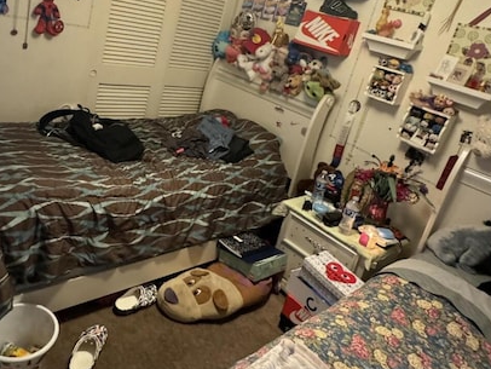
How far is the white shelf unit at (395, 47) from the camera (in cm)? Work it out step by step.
Edges: (362, 39), (420, 51)
Real span: about 34.1 cm
Span in pixels = sqrt((420 - 362)^2 + (51 - 39)^2) = 59 px
Focal length: about 400 px
Depth = focal length * real span / span in pixels = 400 * 34.1 / 59 = 231.2 cm
